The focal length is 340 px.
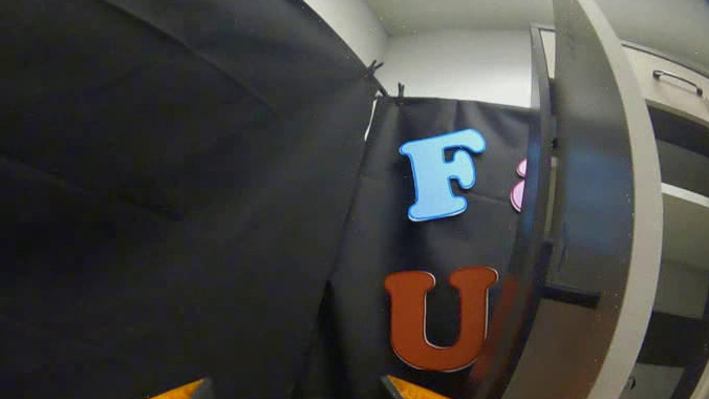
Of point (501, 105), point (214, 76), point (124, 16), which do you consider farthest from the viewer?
point (501, 105)

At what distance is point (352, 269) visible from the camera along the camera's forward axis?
106.5cm

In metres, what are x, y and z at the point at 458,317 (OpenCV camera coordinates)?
(0.308, 0.369, 0.885)

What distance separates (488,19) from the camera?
1914 mm

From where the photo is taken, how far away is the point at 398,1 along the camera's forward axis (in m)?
2.00

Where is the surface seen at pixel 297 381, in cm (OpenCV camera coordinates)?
(-16.7, 65.5, 92.8)

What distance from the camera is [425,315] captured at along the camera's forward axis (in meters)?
0.93

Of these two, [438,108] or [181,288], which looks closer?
[181,288]

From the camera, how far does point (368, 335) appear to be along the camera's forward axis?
96.8cm

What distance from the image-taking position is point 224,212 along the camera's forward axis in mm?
716

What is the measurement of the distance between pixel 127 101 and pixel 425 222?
2.990ft

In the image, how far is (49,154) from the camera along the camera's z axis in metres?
0.38

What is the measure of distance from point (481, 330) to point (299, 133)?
792 millimetres

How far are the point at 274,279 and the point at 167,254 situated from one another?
1.060 ft

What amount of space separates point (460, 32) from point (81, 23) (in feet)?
7.91

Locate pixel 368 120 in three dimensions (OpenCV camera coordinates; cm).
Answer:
(6.1, -35.5, 131.1)

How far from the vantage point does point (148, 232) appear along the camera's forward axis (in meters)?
0.56

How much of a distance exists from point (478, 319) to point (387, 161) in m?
0.71

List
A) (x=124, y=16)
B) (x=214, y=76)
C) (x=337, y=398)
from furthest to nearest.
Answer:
(x=337, y=398)
(x=214, y=76)
(x=124, y=16)

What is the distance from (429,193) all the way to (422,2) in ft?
5.83

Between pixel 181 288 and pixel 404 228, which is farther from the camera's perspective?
pixel 404 228

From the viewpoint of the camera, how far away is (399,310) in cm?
96.7

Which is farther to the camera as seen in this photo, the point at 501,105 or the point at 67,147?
the point at 501,105
